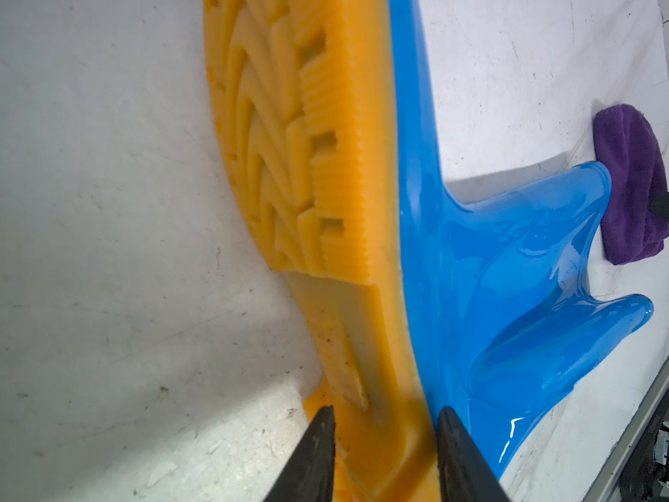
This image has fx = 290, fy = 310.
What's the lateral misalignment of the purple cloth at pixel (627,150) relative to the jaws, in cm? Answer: Right by 26.8 cm.
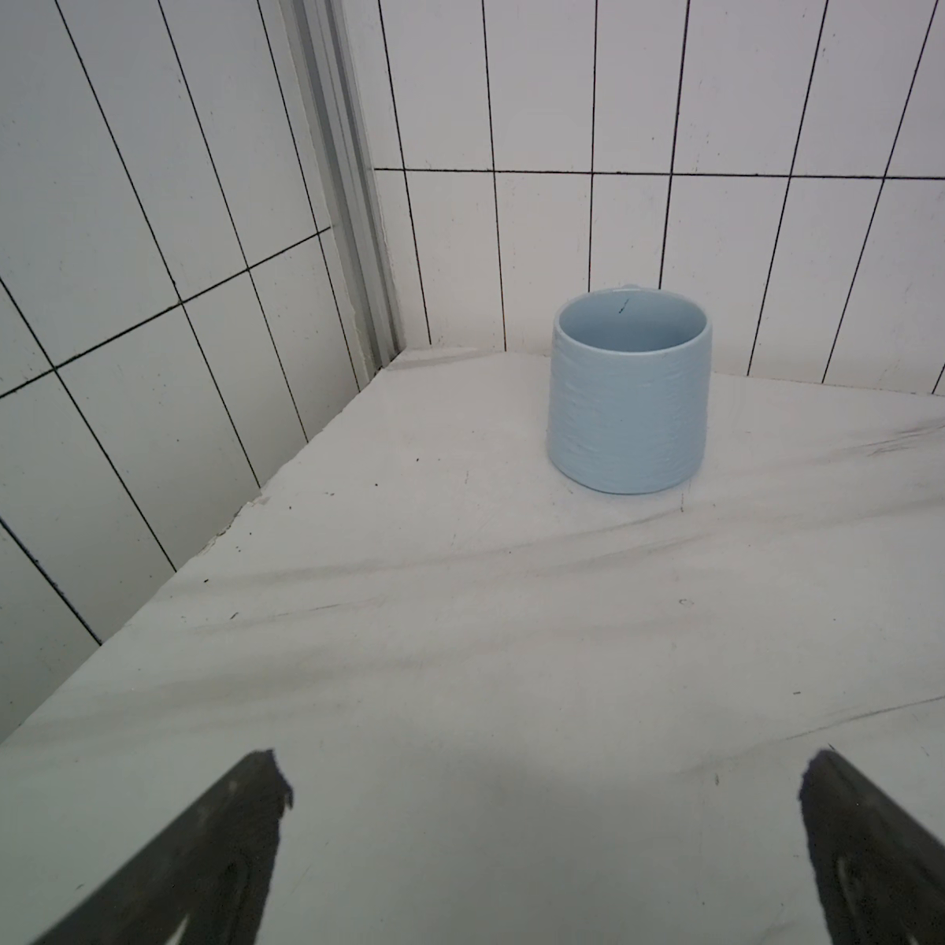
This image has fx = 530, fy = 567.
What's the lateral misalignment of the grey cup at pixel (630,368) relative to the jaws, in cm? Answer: Right by 5.9 cm.
